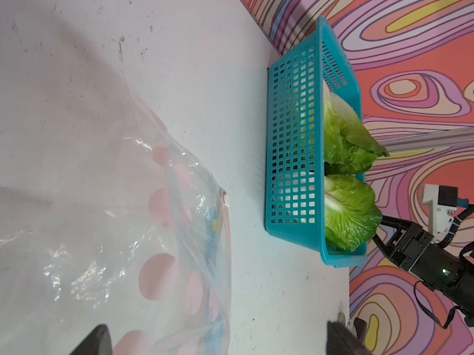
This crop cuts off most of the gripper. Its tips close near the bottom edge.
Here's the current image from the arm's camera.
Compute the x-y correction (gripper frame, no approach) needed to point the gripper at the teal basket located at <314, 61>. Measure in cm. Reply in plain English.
The sideways and vertical offset from the gripper's axis to the teal basket located at <314, 61> is 14.4 centimetres right and 4.4 centimetres up.
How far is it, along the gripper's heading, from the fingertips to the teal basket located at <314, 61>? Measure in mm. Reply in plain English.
The approach-axis offset between the TCP and the teal basket located at <314, 61> is 393 millimetres.
